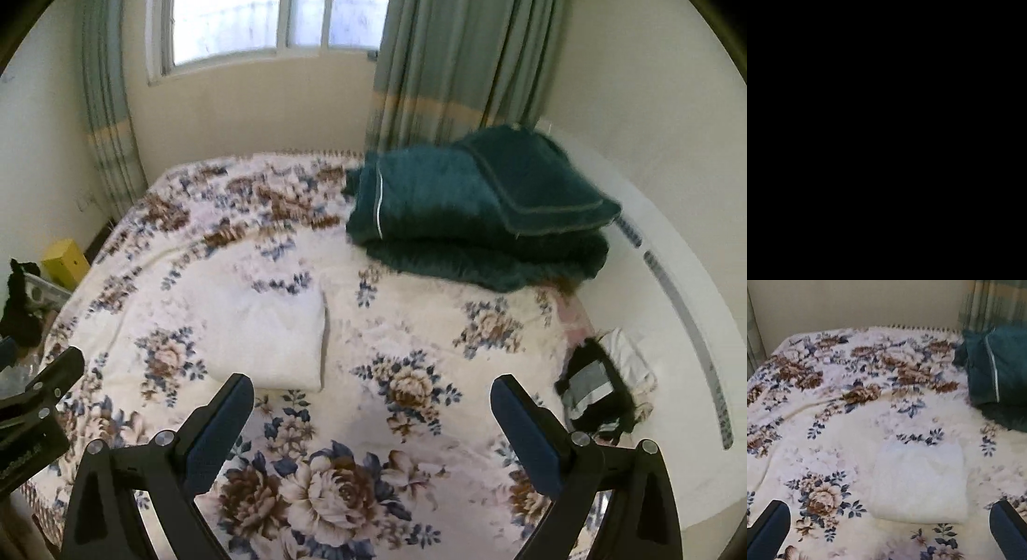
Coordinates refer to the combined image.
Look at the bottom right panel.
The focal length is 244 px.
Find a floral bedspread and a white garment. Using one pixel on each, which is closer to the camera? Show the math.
Floral bedspread: at (847, 407), depth: about 87.9 cm
White garment: at (921, 482), depth: about 60.6 cm
Comparison: 60.6 < 87.9
Closer: white garment
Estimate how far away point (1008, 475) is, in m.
0.67
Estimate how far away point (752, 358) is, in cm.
168.5
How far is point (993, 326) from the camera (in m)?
1.36
